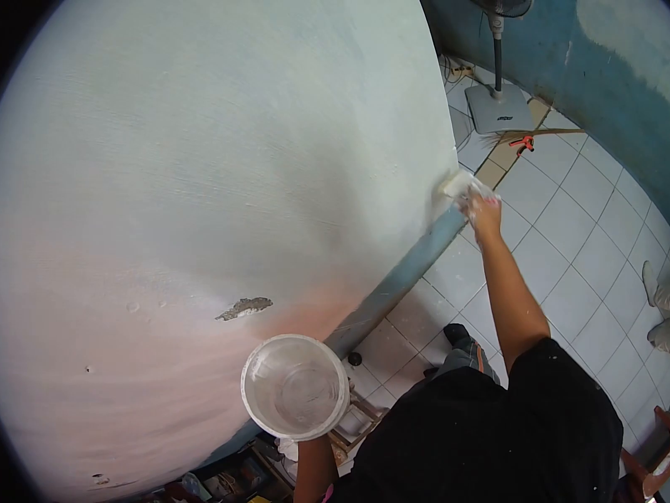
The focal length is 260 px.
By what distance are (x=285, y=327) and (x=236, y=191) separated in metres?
0.372

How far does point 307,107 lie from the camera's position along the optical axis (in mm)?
228

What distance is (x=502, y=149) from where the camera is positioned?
1.093 meters

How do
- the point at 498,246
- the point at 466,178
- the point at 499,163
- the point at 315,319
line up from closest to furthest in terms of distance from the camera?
1. the point at 498,246
2. the point at 466,178
3. the point at 315,319
4. the point at 499,163

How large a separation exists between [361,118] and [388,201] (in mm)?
218

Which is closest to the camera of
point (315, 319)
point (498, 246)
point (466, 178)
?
point (498, 246)

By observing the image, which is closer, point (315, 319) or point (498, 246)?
point (498, 246)

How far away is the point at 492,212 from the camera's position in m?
0.363

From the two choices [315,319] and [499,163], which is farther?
[499,163]

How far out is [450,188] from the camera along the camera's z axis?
19.10 inches

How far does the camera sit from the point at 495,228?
0.361 metres

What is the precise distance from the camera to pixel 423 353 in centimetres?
118.2

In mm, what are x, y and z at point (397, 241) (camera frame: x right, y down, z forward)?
(160, -25, 653)

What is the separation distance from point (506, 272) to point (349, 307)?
19.68 inches

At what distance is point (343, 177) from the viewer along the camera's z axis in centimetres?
34.6

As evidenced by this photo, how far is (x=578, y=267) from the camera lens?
0.844 metres

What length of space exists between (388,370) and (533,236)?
1026mm

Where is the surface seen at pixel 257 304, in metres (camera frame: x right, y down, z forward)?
(-0.133, 0.087, 0.417)

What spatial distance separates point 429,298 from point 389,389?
1.799 ft

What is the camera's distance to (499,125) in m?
1.081

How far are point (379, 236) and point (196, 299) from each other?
1.293 feet

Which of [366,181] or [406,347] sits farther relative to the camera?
[406,347]

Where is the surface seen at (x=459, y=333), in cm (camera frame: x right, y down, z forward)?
(60.2, 40.2, 110.4)
